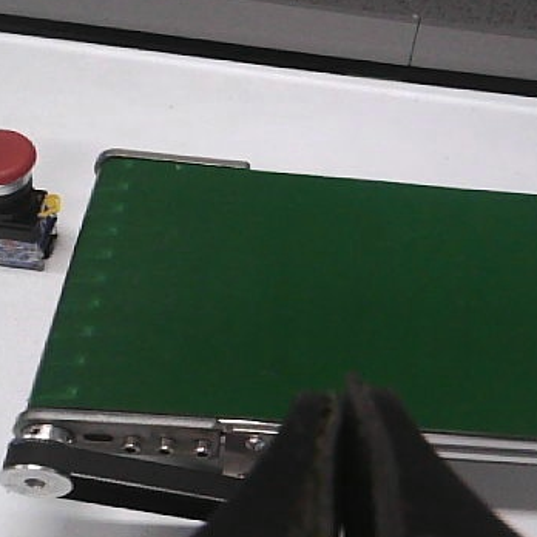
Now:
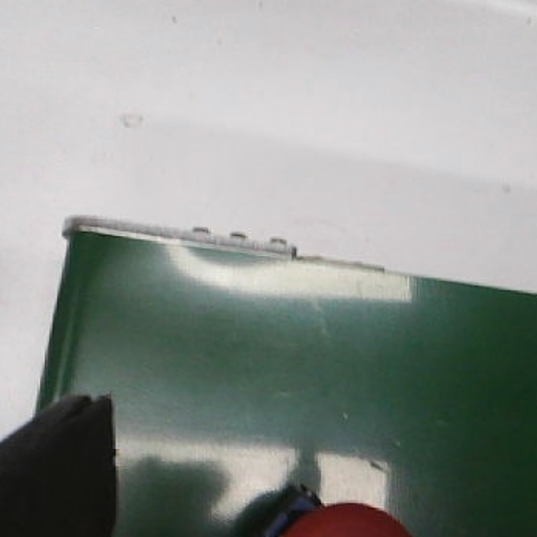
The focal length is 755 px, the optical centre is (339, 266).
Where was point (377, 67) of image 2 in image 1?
[312, 127]
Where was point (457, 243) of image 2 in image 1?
hidden
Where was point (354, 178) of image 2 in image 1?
hidden
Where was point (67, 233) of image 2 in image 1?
[97, 164]
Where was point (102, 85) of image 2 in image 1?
[121, 141]
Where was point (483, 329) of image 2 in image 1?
[381, 208]
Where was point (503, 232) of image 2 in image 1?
hidden
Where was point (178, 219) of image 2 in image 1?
hidden
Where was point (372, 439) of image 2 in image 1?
[306, 266]
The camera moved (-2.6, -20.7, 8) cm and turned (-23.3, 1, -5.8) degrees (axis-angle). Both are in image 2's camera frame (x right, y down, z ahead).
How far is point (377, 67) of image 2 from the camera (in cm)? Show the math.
In image 1: (312, 127)
Lens distortion: small
Corrected for the turn = (312, 127) rotated by (23.3, -1, 5.8) degrees = (327, -241)
Disparity in y = -241 - 67 = -308 px
Pixels from centre = -241 - 266 = -507 px
Depth = (focal length * move down - pixels from centre * move ahead) / disparity = (755 * (-20.7) - (-507) * 8) / (-308) = (-15628.5 - (-4056)) / (-308) = -11572.5 / (-308) = 37.6 cm
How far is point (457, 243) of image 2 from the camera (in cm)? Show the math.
In image 1: hidden, so can't triangulate
Estimated depth ~ 35.6 cm
